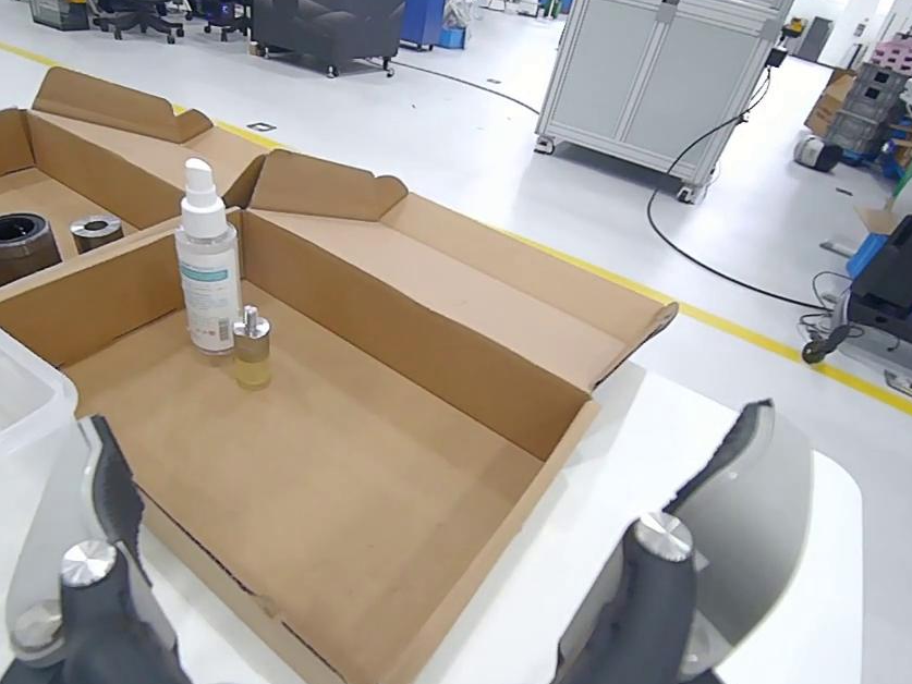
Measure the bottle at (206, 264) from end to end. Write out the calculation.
True size ≈ 13.9 cm
Endpoints: (201, 160), (212, 353)
Apparent size = √((212 − 201)² + (353 − 160)²) = 193 px
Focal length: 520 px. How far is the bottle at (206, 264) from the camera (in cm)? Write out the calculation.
Distance = focal length × true size ÷ apparent size = 520 × 13.9 ÷ 193 = 37.5 cm
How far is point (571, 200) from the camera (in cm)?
241.5
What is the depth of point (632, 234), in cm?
223.1
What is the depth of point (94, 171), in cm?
51.4
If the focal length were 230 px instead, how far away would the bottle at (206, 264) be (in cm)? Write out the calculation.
Distance = focal length × true size ÷ apparent size = 230 × 13.9 ÷ 193 = 16.6 cm
